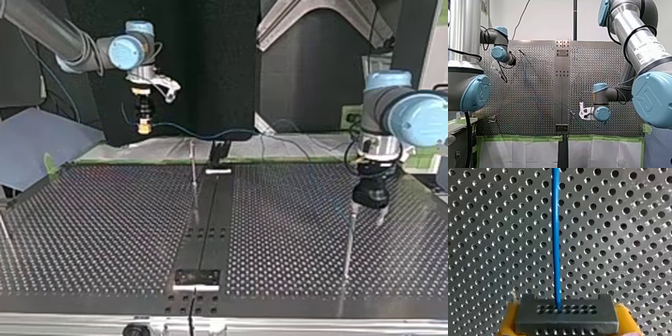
<question>What is the depth value of the surface at (517, 199)?</question>
<answer>Around 361 millimetres</answer>
<question>Is the surface at (669, 184) nearer the camera than the surface at (517, 232), or is it the reverse?</question>
<answer>The surface at (669, 184)</answer>
<question>Compare the depth of the surface at (649, 281) and the surface at (661, 200). Which is farther?</question>
<answer>The surface at (649, 281)</answer>
<question>From the camera, how far is the surface at (475, 172)?</question>
<answer>Around 357 millimetres</answer>
<question>From the camera, how far is the surface at (661, 171)?</question>
<answer>Around 316 millimetres</answer>
<question>distance from the surface at (649, 281) to the surface at (661, 200)?</question>
<answer>Around 110 millimetres</answer>
